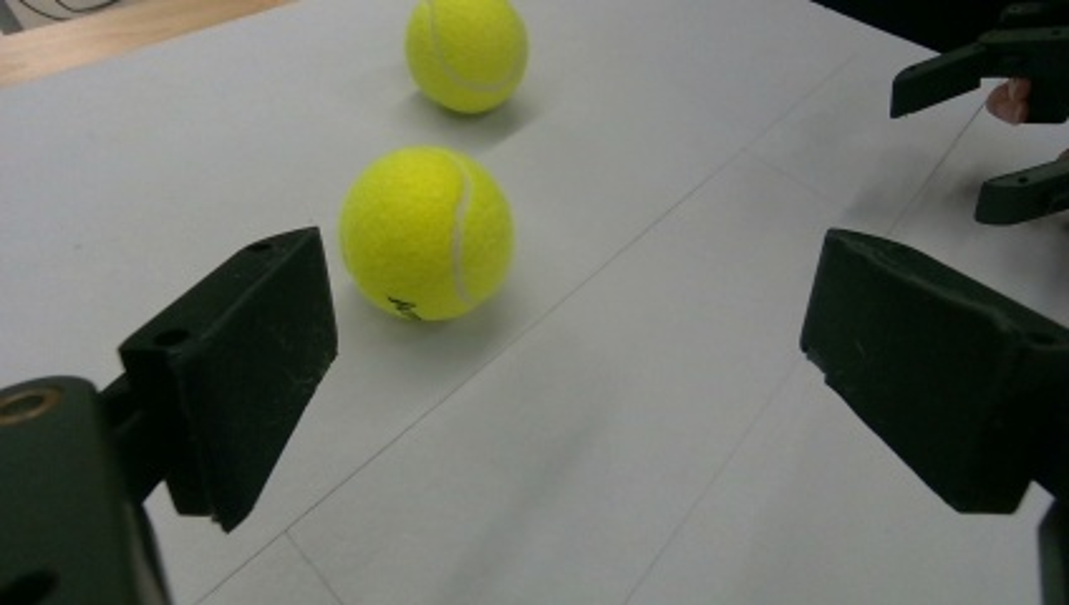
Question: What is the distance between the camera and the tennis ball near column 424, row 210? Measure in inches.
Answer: Approx. 7.2 in

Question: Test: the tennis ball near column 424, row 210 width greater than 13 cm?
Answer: No

